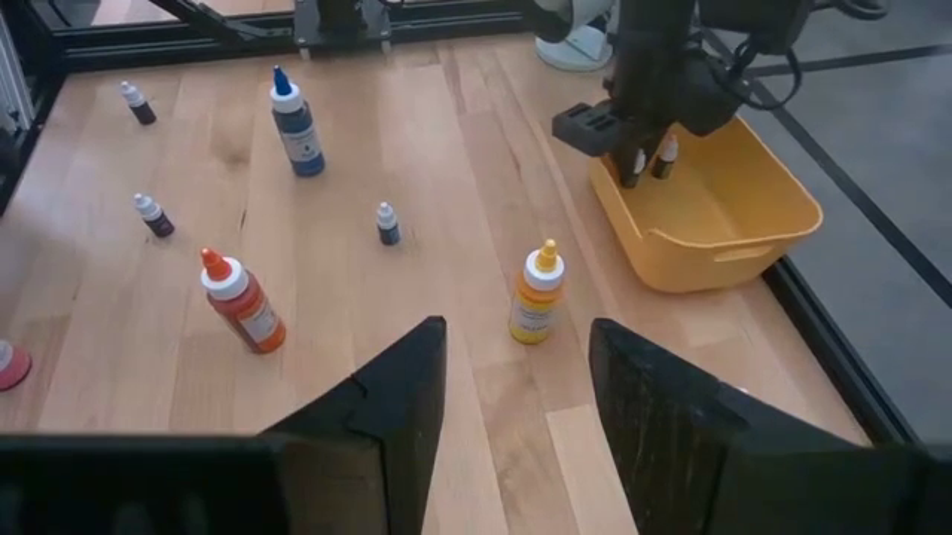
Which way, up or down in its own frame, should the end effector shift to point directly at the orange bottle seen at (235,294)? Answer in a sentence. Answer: You'd move down.
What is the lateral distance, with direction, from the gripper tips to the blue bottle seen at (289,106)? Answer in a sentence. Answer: That's 7.2 inches to the left.
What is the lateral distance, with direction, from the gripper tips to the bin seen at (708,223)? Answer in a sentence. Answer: That's 8.8 inches to the right.
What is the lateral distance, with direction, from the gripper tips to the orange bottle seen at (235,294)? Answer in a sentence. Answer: That's 6.9 inches to the left.
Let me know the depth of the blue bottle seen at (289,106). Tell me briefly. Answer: About 17.5 inches from the camera.
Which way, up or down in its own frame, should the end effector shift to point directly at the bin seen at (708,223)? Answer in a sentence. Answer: Move the gripper down.
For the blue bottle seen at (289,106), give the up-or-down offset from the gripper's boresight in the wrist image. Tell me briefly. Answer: A correction of 1.4 inches up.
